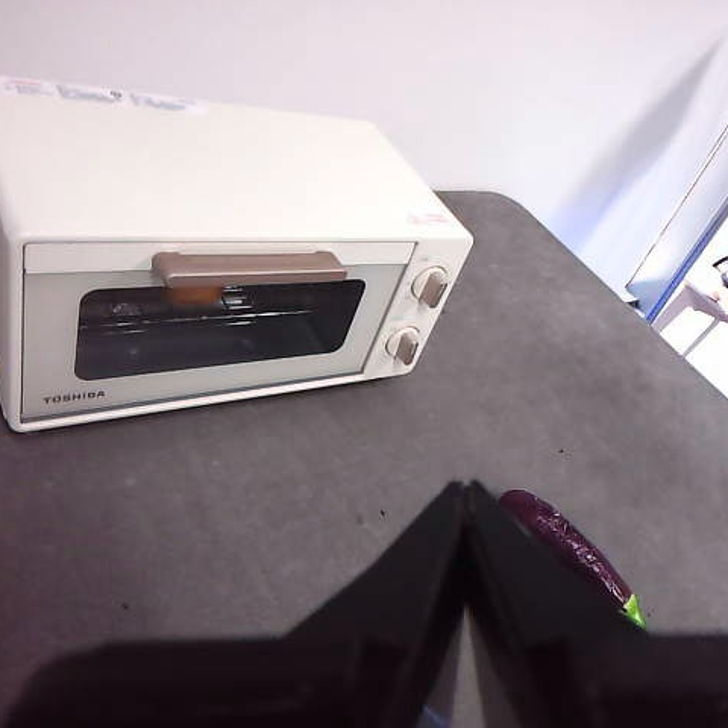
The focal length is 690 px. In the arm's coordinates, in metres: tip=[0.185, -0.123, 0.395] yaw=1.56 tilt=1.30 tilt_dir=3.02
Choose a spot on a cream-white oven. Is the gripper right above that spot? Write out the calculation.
Cream-white oven: pixel (176, 251)
Where the gripper would land: below the picture
Gap right in the picture ≈ -0.135 m
Gap up in the picture ≈ 0.333 m
Picture right, in the arm's axes = (cos(yaw), sin(yaw)) = (cos(1.56), sin(1.56)) = (0.011, 1.000)
Picture up, in the arm's axes = (-sin(yaw), cos(yaw)) = (-1.000, 0.011)
Move = gap right · picture right + gap up · picture up = -0.135 · (0.011, 1.000) + 0.333 · (-1.000, 0.011) = (-0.334, -0.131) m
Goal = tip + move = (0.185, -0.123) + (-0.334, -0.131) = (-0.149, -0.254) m
Distance to move = √((-0.334)² + (-0.131)²) = 0.359 m
Lined up (within 0.02 m)? 0.359 ≥ 0.02, so no
